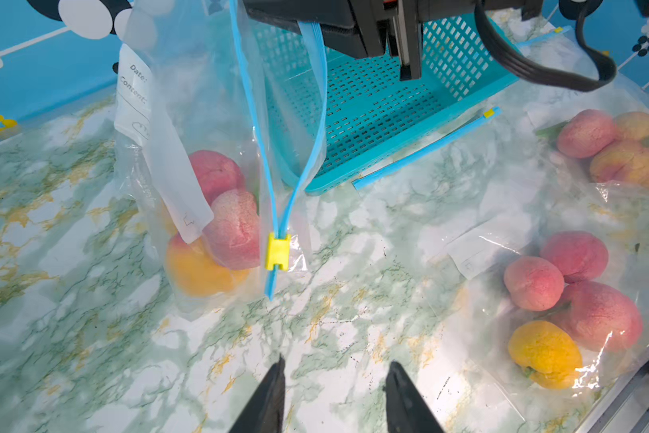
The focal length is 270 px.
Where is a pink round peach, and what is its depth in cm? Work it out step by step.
Pixel: (601, 319)
Opposite edges: (585, 347), (614, 288)
Span in the image = √((614 - 585)² + (347 - 288)²) = 66 px
Actual span ≈ 6.8 cm
Distance = focal length · actual span / span in the image = 270 · 6.8 / 66 = 27.8 cm
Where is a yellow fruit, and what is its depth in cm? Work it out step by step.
Pixel: (543, 349)
Opposite edges: (533, 368), (567, 334)
Span in the image = √((567 - 533)² + (368 - 334)²) = 48 px
Actual span ≈ 5.0 cm
Distance = focal length · actual span / span in the image = 270 · 5.0 / 48 = 28.1 cm
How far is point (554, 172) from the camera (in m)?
0.421
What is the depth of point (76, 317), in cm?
31.9
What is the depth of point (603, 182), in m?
0.392
